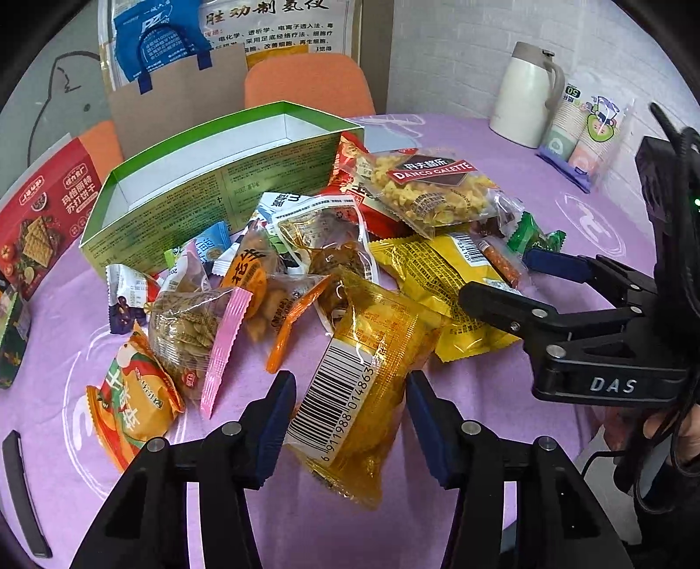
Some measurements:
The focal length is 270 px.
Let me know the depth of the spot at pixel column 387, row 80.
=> 0.834 metres
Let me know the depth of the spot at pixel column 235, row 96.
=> 0.542 metres
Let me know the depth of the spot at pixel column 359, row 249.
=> 0.177 metres
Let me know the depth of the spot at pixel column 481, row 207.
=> 0.166 metres
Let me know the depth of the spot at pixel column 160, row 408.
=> 0.113 metres
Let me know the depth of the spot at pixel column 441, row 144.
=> 0.362 metres
